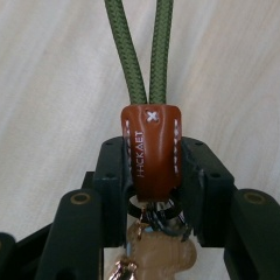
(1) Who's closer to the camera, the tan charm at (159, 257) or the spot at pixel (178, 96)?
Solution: the tan charm at (159, 257)
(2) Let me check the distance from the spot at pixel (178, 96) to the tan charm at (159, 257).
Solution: 0.083m
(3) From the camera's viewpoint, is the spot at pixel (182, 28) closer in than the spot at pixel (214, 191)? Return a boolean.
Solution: false
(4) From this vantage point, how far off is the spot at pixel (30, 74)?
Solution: 0.138m
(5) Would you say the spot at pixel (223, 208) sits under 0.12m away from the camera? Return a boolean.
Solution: true
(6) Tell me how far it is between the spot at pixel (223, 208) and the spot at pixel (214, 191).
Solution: 0.006m
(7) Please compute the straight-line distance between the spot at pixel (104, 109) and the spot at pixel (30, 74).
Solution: 0.046m
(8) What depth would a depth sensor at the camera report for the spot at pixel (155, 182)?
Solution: 0.091m
